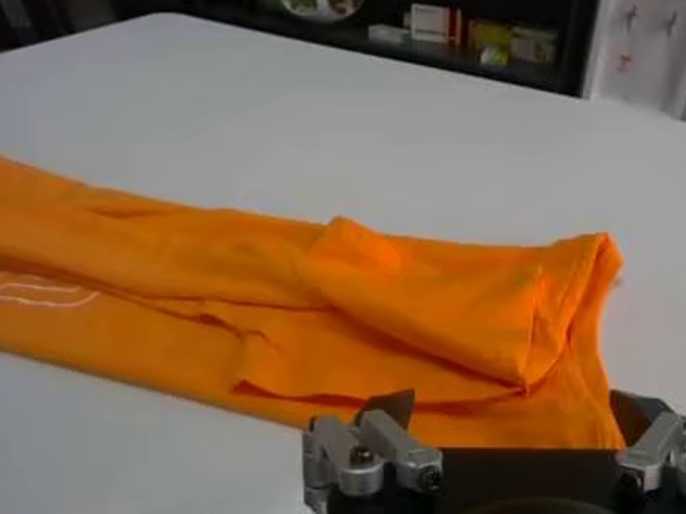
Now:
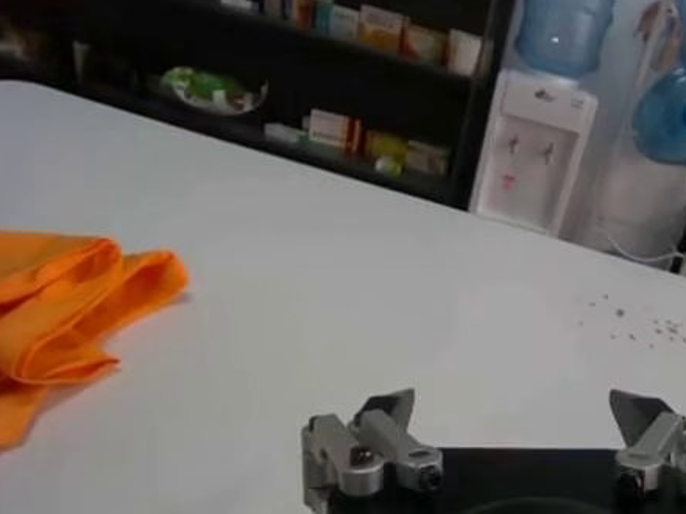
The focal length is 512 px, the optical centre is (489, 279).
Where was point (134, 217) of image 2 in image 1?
[284, 137]
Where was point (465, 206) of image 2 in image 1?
[578, 93]
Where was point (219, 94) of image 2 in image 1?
[322, 0]
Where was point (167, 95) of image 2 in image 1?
[275, 8]
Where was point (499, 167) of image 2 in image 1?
[615, 46]
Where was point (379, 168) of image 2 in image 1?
[484, 62]
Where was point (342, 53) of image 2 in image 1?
out of view
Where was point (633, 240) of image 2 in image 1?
out of view
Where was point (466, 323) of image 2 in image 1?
[612, 223]
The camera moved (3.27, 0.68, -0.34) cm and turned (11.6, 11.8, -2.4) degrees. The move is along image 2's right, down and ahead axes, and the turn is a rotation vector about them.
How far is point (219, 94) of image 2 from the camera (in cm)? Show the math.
Same point in image 1: (322, 0)
Lens distortion: small
Without the rotation = (322, 0) rotated by (-11.6, -11.8, 2.4) degrees = (227, 96)
Parallax in x = 227 - 219 = 8 px, too small to triangulate
Depth by eye ≈ 173.2 cm
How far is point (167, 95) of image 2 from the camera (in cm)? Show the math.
Same point in image 1: (275, 8)
Lens distortion: small
Without the rotation = (275, 8) rotated by (-11.6, -11.8, 2.4) degrees = (174, 97)
Parallax in x = 174 - 167 = 7 px, too small to triangulate
Depth by eye ≈ 179.5 cm
